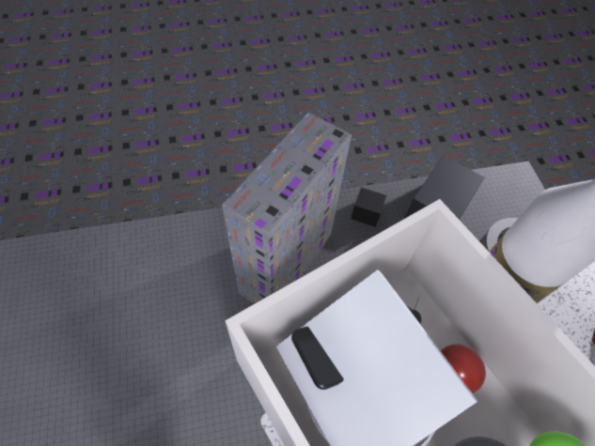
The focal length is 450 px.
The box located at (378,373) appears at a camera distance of 49.6 centimeters.
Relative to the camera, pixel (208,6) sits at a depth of 231.4 centimeters.
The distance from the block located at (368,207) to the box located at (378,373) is 28.7 centimeters.
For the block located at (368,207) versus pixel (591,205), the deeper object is the block located at (368,207).
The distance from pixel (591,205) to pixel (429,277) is 25.7 centimeters.
